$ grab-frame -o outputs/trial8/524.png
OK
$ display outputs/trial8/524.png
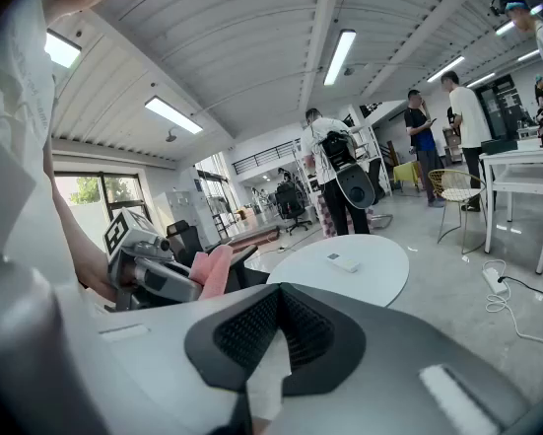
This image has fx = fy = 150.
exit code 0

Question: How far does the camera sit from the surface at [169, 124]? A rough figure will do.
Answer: About 8 feet

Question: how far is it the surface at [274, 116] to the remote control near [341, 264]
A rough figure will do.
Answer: About 14 feet

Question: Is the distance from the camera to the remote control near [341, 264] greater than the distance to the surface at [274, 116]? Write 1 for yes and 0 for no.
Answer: 0

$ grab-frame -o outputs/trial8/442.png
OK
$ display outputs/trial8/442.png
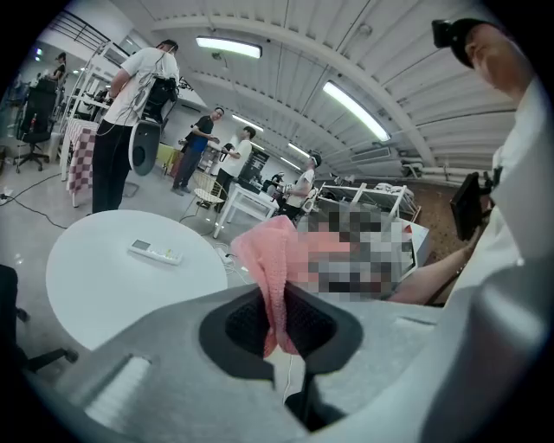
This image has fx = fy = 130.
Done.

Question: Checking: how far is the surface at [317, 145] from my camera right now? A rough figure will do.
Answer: About 12 feet

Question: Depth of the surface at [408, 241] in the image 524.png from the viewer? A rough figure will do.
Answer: About 4 feet

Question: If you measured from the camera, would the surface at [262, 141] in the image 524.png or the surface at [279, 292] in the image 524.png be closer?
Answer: The surface at [279, 292] in the image 524.png

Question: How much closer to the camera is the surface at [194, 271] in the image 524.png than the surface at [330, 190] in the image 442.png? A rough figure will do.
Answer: 13 feet

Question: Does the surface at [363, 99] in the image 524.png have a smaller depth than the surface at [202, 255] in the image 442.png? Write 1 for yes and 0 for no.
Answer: 0

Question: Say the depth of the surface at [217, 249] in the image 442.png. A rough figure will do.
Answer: About 5 feet

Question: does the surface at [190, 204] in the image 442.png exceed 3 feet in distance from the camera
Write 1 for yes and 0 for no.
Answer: 1

